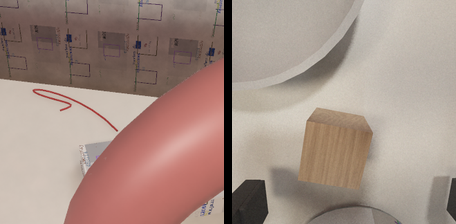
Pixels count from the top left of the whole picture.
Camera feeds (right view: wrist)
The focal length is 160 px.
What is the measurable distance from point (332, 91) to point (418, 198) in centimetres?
8.9

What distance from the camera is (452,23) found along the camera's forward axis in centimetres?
8.0

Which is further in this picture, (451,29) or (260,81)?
(451,29)

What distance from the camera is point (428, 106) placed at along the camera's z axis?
9.0cm

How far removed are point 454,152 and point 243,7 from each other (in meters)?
0.14

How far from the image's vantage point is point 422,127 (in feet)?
0.30

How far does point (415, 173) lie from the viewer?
3.91 inches

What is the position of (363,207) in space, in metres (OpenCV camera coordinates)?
(0.012, 0.060, 0.099)

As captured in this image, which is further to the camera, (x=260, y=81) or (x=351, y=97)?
(x=351, y=97)

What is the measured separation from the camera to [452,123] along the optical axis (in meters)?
0.09

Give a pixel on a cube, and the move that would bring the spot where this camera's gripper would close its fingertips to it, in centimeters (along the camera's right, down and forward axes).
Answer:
(334, 148), offset (-1.2, -3.0, -2.1)

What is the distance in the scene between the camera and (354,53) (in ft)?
0.27

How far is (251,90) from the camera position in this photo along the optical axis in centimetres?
8.6

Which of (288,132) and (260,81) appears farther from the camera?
(288,132)

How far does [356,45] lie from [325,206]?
0.331ft

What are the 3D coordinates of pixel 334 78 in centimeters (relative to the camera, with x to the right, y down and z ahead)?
(-0.5, -1.8, 8.5)

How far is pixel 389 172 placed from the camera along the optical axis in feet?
0.32
